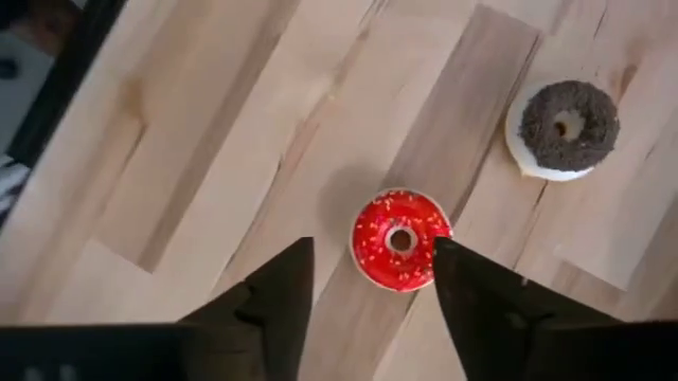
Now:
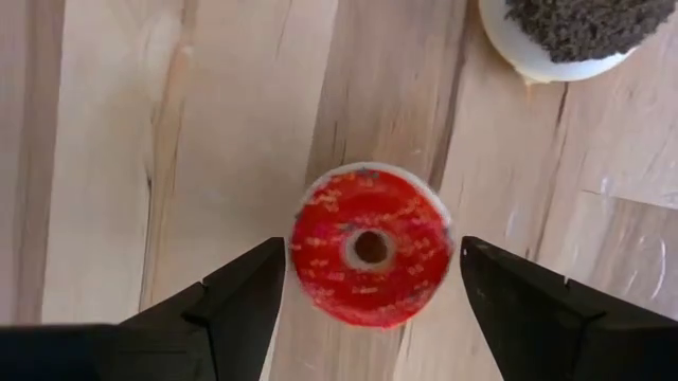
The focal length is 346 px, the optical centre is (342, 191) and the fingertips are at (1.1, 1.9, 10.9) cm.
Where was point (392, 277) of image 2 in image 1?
[410, 259]
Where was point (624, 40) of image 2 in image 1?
[577, 165]
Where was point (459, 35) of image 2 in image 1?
[490, 138]
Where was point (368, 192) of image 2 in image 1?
[409, 204]
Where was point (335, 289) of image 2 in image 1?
[375, 256]
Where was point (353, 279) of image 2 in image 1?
[386, 254]
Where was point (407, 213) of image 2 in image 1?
[429, 221]
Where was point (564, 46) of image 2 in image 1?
[545, 158]
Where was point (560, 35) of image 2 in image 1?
[543, 152]
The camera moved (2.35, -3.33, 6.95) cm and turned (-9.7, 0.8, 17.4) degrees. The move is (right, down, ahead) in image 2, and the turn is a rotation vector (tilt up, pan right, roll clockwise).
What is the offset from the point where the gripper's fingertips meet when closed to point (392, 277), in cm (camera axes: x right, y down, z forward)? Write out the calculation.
Match in image 1: (410, 259)
Lens distortion: small
With the camera's turn undone = (410, 259) rotated by (9.7, -0.8, -17.4) degrees = (412, 178)
Shift in y = 178 − 277 = -99 px
Pixels from centre = 178 − 191 = -13 px
Depth = (focal length × move down − pixels from centre × move ahead) ÷ shift = (346 × (-3.33) − (-13) × 6.95) ÷ (-99) = (-1152.18 − (-90.35)) ÷ (-99) = -1061.83 ÷ (-99) = 10.7 cm
Right of the camera = (x − centre x) × depth ÷ focal length = (392 − 342) × 10.7 ÷ 346 = 1.5 cm
Down from the camera = (y − centre y) × depth ÷ focal length = (277 − 191) × 10.7 ÷ 346 = 2.7 cm
From the fingertips = (right, down, depth) − fingertips = (1.5, 2.7, 10.7) − (1.1, 1.9, 10.9) = (0.4, 0.8, -0.2) cm
Between the fingers? yes
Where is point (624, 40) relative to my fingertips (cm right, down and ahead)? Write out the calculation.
Match in image 1: (577, 165)
Lens distortion: small
With the camera's turn undone = (577, 165) rotated by (9.7, -0.8, -17.4) degrees = (552, 34)
Shift in x = 552 − 624 = -72 px
Pixels from centre = 552 − 342 = 210 px
Depth = (focal length × move right − pixels from centre × move ahead) ÷ shift = (346 × 2.35 − 210 × 6.95) ÷ (-72) = (813.1 − 1459.5) ÷ (-72) = -646.4 ÷ (-72) = 9.0 cm
Right of the camera = (x − centre x) × depth ÷ focal length = (624 − 342) × 9.0 ÷ 346 = 7.3 cm
Down from the camera = (y − centre y) × depth ÷ focal length = (40 − 191) × 9.0 ÷ 346 = -3.9 cm
From the fingertips = (right, down, depth) − fingertips = (7.3, -3.9, 9.0) − (1.1, 1.9, 10.9) = (6.2, -5.8, -1.9) cm
Between the fingers? no
